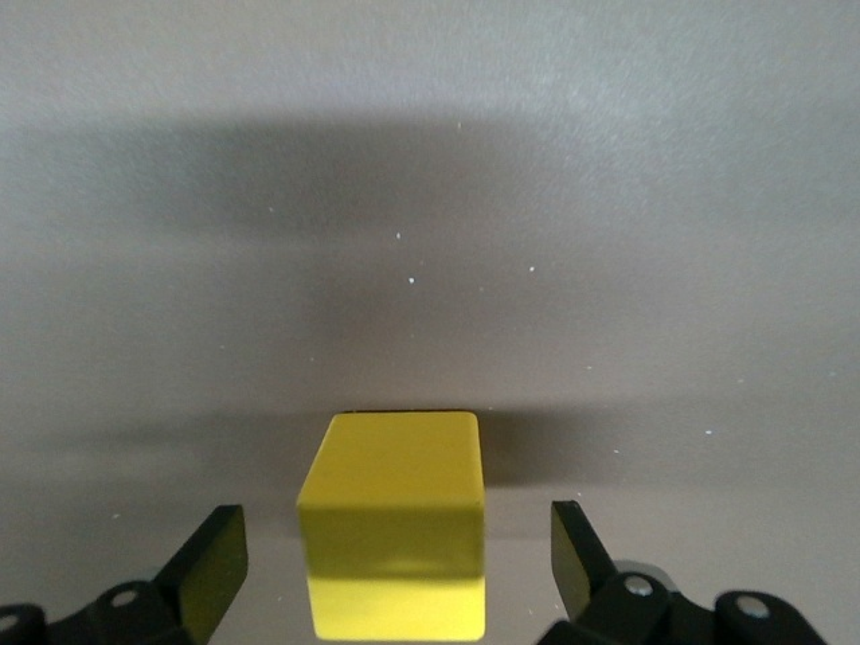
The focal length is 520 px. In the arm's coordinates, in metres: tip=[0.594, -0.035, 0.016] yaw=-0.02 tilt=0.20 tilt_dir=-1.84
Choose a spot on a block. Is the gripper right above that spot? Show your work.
Block: at (390, 504)
Going straight down, the gripper lands at: (399, 513)
Offset right in the image ≈ 0.001 m
Offset up in the image ≈ 0.019 m
Image right, in the arm's axes = (cos(yaw), sin(yaw)) = (cos(-0.02), sin(-0.02)) = (1.000, -0.020)
Image up, in the arm's axes = (-sin(yaw), cos(yaw)) = (0.020, 1.000)
Move = offset right × image right + offset up × image up = 0.001 × (1.000, -0.020) + 0.019 × (0.020, 1.000) = (0.001, 0.019) m
New position = tip + move = (0.594, -0.035) + (0.001, 0.019) = (0.595, -0.016) m
Distance to move = √(0.001² + 0.019²) = 0.019 m
Lined up (within 0.02 m)? 0.019 < 0.02, so yes
